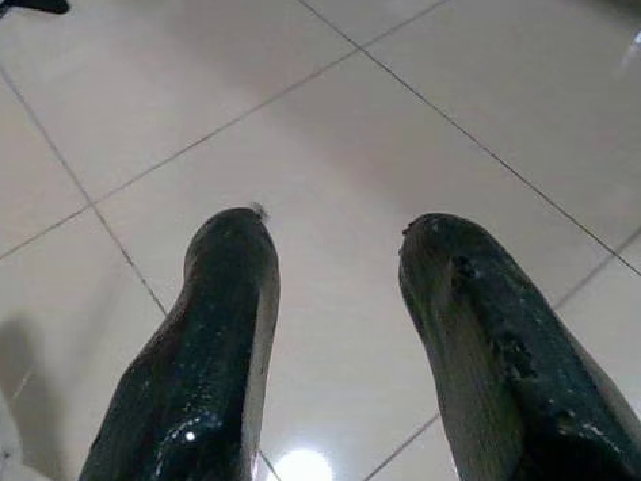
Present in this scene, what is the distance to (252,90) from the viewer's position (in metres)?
0.972

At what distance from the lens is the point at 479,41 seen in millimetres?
991

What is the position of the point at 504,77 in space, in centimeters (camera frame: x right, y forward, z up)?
(32.3, 95.1, 28.6)

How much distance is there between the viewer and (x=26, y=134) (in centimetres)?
94.4

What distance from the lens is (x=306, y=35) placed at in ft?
3.350

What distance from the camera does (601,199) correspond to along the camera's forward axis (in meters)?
0.848

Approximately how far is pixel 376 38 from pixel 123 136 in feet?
1.622

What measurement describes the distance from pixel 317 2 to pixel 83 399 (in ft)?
2.685

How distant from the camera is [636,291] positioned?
0.781m

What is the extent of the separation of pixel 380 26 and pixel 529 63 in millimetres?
279

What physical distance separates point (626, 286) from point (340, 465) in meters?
0.469

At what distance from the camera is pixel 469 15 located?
1.018 m

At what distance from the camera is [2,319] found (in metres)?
0.801

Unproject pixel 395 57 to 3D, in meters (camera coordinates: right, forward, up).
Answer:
(0.136, 0.986, 0.336)

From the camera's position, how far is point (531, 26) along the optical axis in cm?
99.9

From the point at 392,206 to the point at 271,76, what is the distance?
13.51 inches

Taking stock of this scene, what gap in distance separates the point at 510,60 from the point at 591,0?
8.87 inches

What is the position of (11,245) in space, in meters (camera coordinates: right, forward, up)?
(-0.488, 0.849, -0.008)
